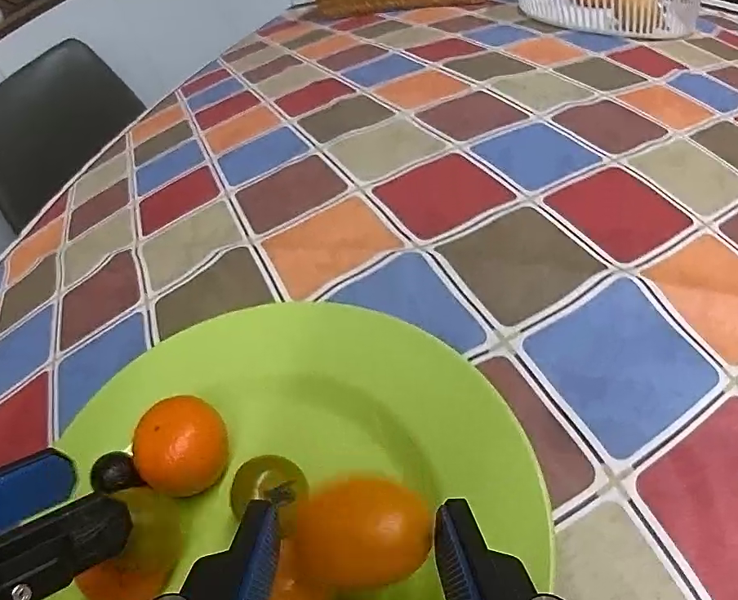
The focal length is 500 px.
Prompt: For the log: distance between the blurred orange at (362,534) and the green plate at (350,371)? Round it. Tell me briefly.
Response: 10 cm

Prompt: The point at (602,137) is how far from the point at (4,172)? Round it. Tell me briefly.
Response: ~94 cm

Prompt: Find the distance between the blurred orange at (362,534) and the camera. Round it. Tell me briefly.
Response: It's about 11 cm away.

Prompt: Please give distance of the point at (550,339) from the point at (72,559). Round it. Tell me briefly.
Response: I'd say 19 cm.

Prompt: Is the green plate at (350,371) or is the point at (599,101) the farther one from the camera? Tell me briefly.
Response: The point at (599,101) is the more distant one.

